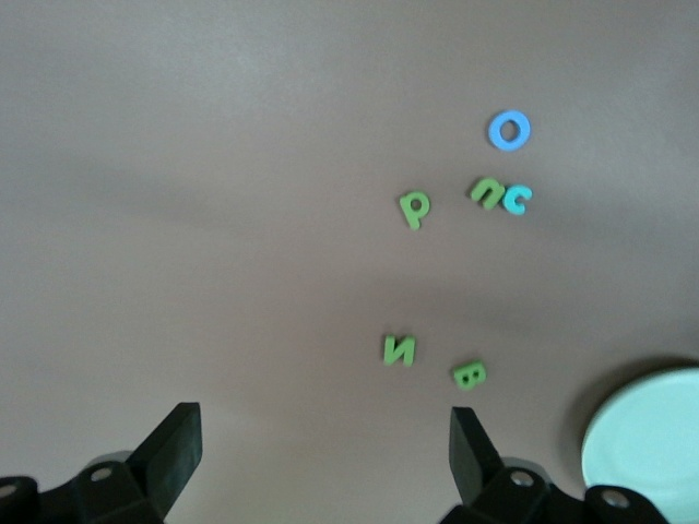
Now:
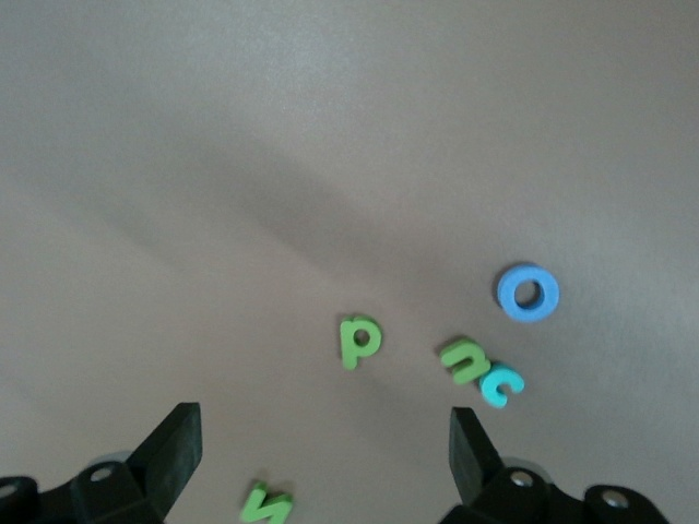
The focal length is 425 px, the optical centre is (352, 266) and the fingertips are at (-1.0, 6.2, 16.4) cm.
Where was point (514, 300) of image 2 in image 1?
[502, 138]
